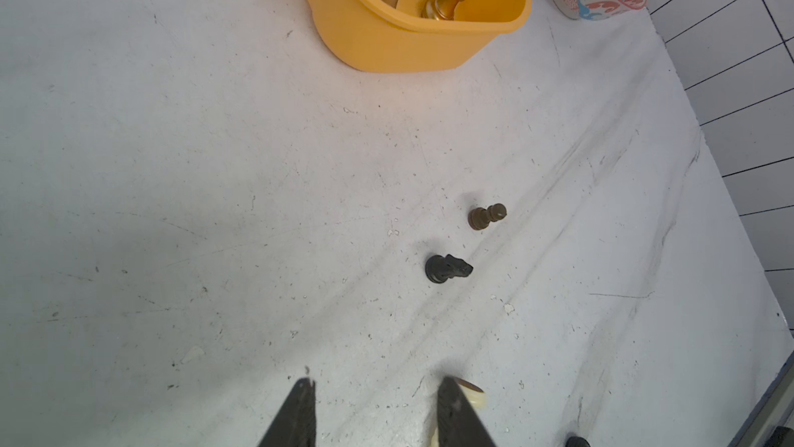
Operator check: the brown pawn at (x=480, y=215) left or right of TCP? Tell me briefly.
Right, I think.

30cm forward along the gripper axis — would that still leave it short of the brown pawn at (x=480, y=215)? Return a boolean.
False

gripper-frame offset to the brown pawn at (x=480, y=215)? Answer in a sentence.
It's 8.1cm right, 3.1cm down and 15.1cm forward.

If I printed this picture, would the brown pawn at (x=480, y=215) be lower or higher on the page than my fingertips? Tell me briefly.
In the picture, the brown pawn at (x=480, y=215) appears higher than the fingertips.

